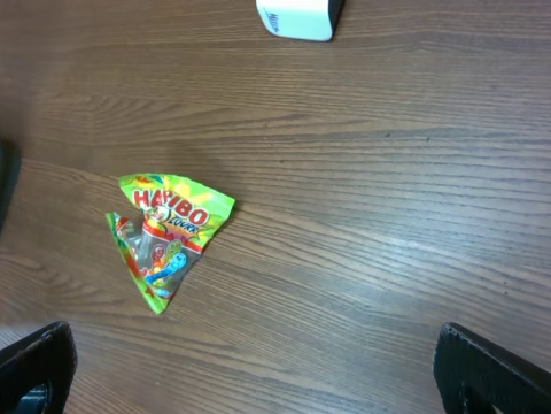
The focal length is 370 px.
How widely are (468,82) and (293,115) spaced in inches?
7.34

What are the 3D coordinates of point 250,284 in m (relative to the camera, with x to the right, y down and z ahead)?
(-0.030, 0.091, 0.438)

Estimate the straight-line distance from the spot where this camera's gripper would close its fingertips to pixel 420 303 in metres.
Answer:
0.318

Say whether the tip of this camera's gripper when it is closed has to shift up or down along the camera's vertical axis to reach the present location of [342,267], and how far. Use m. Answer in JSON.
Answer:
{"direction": "down", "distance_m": 0.030}

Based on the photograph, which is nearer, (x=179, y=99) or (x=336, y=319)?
(x=336, y=319)

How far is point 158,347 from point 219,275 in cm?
12.9

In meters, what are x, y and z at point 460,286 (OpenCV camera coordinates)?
(0.174, 0.075, 0.360)

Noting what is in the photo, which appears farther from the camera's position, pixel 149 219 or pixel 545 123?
pixel 149 219

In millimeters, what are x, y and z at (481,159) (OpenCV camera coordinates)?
(198, -46, 370)

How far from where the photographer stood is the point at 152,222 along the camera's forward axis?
1.416 feet

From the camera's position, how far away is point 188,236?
441 millimetres

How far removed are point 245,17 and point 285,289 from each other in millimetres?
361

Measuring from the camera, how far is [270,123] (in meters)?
0.461

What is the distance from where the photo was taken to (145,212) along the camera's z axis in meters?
0.431

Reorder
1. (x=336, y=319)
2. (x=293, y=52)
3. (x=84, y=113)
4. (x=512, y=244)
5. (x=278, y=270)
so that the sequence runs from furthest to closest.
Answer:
1. (x=84, y=113)
2. (x=293, y=52)
3. (x=278, y=270)
4. (x=336, y=319)
5. (x=512, y=244)

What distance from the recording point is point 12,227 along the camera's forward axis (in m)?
0.617

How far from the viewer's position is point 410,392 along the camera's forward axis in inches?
14.25

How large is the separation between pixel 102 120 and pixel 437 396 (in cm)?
57.2

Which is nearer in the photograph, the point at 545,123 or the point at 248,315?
the point at 545,123

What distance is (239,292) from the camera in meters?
0.442

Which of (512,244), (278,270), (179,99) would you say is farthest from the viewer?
(179,99)

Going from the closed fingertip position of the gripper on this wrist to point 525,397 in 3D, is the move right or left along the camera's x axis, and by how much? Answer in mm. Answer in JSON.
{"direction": "right", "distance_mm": 49}

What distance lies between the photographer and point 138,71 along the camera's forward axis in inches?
22.08

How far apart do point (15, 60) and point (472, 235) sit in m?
0.832

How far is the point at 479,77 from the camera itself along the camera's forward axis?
0.382 m

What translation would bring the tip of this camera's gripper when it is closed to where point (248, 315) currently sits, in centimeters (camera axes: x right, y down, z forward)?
(-2.6, 9.2, 33.9)

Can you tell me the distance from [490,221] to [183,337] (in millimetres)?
366
